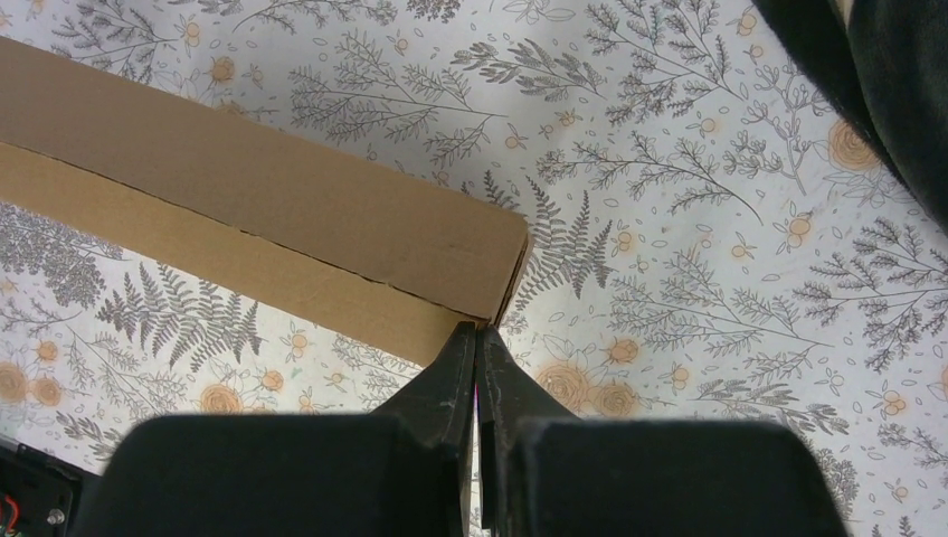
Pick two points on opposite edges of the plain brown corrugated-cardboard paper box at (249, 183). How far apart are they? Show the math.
True span ~ 6.5 cm
Opposite edges: (215, 282), (269, 128)
Span in the image = sqrt((269 - 215)**2 + (282 - 128)**2) = 163 px
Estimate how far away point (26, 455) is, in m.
0.453
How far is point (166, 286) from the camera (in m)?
0.407
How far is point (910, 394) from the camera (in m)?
0.334
